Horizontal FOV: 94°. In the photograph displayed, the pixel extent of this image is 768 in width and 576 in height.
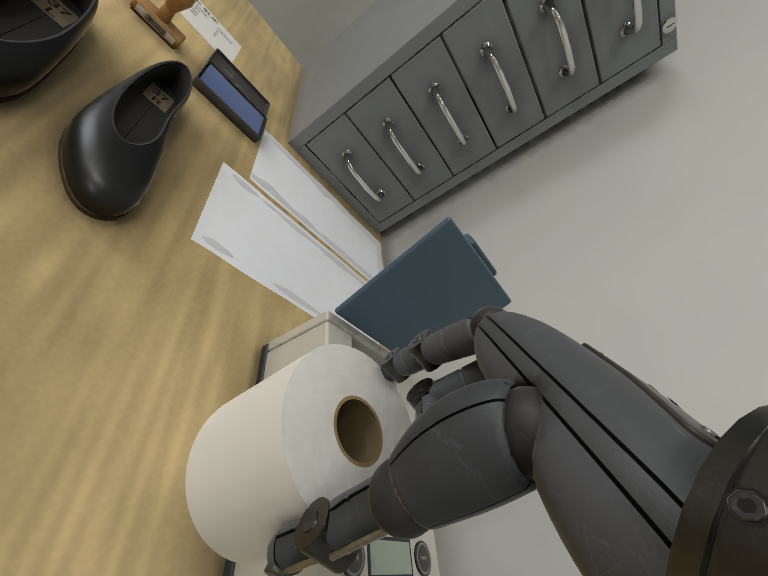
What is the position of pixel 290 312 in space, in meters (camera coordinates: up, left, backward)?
(-0.031, 0.118, -0.449)

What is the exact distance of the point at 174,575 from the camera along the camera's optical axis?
23.4cm

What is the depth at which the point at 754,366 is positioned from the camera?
0.36 m

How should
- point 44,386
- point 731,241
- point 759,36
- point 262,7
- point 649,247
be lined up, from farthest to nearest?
point 262,7
point 759,36
point 649,247
point 731,241
point 44,386

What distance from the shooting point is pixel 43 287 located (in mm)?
245

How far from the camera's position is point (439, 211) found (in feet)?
2.59

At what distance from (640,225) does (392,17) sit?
56.8 centimetres

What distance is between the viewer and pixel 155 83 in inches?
16.26

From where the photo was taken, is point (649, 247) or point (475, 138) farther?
point (475, 138)

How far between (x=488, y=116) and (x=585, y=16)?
18.9 centimetres

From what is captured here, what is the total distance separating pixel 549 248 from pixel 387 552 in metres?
0.48

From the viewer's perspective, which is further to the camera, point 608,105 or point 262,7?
point 262,7

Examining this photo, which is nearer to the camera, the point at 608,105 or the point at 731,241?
the point at 731,241

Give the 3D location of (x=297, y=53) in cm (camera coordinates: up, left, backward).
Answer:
(84.6, 31.2, -128.4)

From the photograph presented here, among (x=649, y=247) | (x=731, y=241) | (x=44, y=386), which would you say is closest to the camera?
(x=44, y=386)

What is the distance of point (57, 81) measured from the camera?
0.32m

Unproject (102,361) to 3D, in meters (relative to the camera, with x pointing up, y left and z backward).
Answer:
(-0.053, 0.201, -0.254)

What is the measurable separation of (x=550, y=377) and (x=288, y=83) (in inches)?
35.15

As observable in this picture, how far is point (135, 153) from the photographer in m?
0.31

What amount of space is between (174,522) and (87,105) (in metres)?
0.34

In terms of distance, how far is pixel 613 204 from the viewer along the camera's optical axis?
0.55 m

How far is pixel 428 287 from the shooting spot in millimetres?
345

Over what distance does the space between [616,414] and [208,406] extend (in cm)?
31.9
